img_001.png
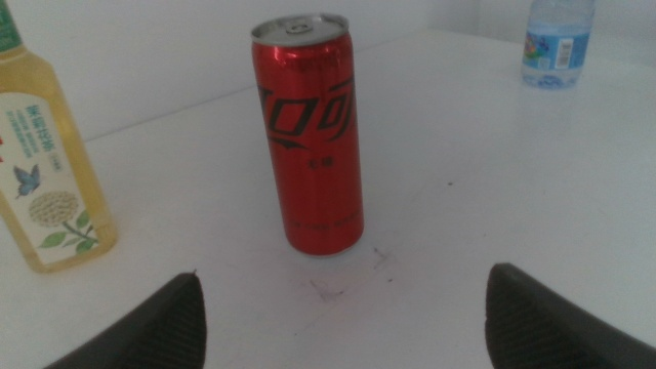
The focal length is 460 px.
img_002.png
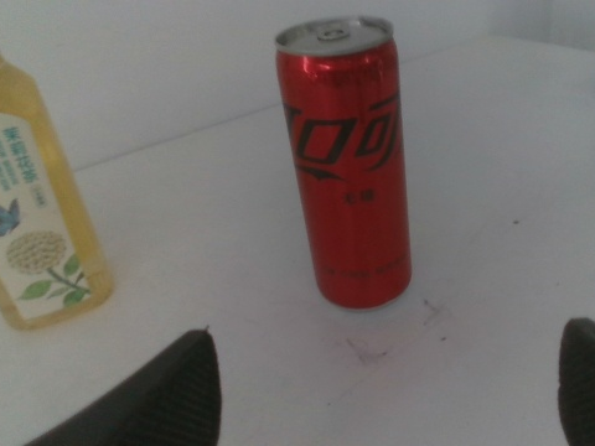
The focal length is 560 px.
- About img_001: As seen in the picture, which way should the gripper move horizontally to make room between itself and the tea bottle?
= right
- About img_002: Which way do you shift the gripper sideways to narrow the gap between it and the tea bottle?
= left
